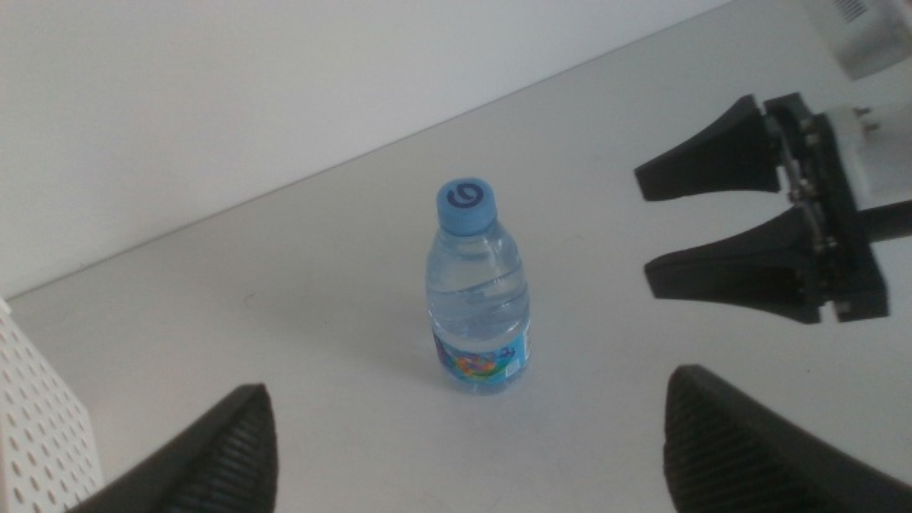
(1) Horizontal direction for moving the white perforated plastic basket near 52,469 to the bottle? (left/right)
Answer in JSON.
Solution: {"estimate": "right"}
(2) The direction from the white perforated plastic basket near 52,469 to the bottle in the image: down or up? Answer in JSON.
Solution: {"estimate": "up"}
